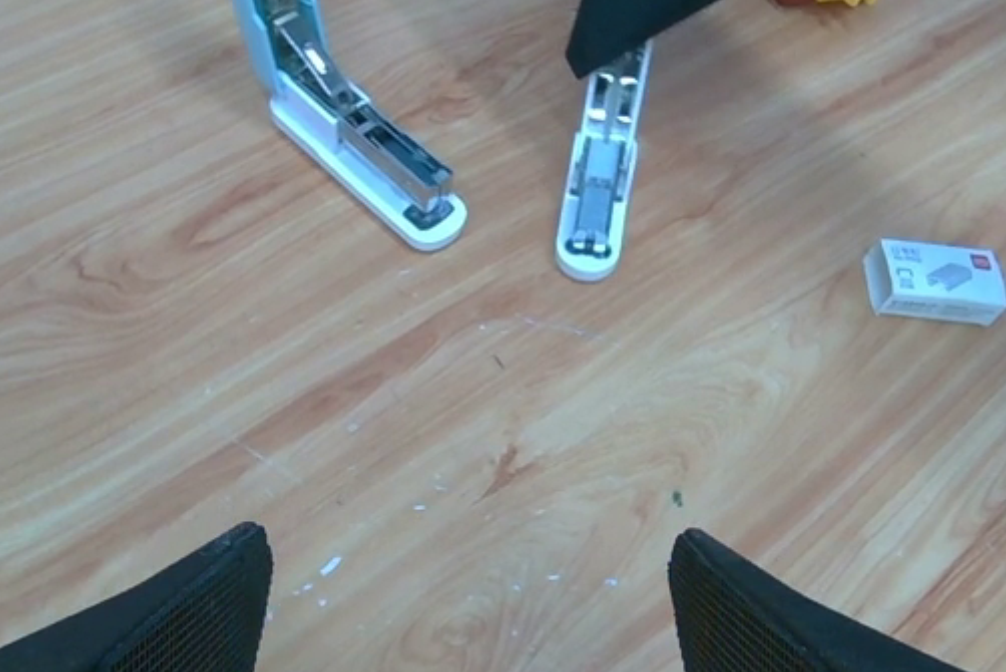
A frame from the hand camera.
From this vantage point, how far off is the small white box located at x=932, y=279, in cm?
37.3 cm
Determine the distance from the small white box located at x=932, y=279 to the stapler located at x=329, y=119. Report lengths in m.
0.266 m
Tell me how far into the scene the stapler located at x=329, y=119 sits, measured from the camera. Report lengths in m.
0.356 m
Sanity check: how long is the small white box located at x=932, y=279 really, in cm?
5.8 cm
